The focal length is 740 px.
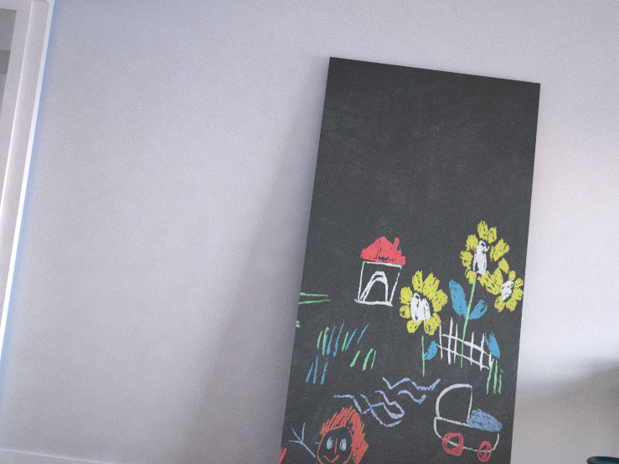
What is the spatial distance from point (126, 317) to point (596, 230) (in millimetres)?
2152

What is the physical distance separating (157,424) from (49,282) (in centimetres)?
80

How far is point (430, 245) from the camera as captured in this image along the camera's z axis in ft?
10.7

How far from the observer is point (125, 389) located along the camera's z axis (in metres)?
3.27

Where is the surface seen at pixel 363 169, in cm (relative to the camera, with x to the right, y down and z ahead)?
(24, -28, 329)

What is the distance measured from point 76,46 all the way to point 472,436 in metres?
2.46

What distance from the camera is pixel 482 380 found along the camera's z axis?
3168 mm

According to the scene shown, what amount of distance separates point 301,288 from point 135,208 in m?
0.84

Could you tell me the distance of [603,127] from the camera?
3425mm

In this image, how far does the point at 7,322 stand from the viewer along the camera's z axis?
3.27 meters

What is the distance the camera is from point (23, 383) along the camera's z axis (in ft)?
10.7

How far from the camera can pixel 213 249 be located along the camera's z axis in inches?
131

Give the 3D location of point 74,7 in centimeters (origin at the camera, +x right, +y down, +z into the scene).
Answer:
(-108, -103, 338)

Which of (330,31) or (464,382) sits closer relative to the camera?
(464,382)

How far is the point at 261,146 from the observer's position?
3.37m

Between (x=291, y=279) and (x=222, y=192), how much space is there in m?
0.50

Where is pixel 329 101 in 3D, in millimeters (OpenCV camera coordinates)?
(89, -584, 3337)

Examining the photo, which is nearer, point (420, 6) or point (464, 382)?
point (464, 382)

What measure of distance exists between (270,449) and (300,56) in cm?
178

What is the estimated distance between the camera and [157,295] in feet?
10.8
